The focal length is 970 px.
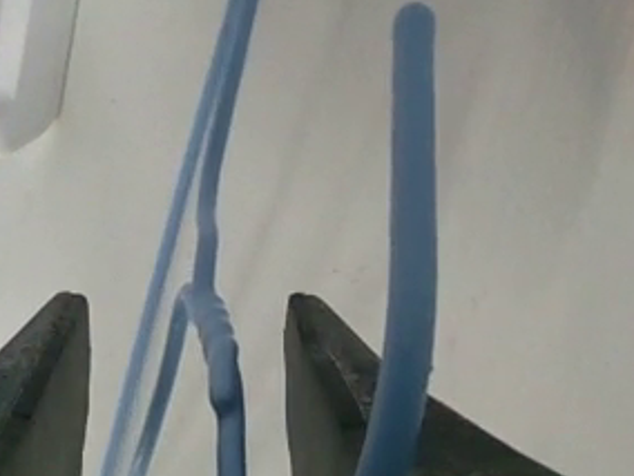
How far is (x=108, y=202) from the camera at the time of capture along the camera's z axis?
0.328 metres

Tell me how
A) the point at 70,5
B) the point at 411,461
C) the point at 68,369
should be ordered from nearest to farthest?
the point at 411,461 → the point at 68,369 → the point at 70,5

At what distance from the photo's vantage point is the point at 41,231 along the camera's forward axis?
0.367 metres

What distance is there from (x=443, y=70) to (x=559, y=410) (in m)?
0.076

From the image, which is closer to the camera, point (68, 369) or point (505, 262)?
point (68, 369)

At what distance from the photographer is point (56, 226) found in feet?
1.174

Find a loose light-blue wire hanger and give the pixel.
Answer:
(219, 358)

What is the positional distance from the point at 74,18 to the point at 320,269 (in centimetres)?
17.8

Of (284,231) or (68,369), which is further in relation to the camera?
(284,231)

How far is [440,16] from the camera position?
217mm

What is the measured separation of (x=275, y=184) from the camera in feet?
0.842

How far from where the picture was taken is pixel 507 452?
0.091m

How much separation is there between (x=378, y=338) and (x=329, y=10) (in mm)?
85

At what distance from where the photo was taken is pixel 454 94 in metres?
0.212

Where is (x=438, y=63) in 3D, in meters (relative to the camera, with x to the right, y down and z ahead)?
(0.026, -0.039, 0.217)

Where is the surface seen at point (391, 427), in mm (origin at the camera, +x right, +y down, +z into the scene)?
(7, 18, 93)

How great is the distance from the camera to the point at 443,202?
21.2 centimetres

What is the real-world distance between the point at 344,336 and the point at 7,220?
30.3 centimetres
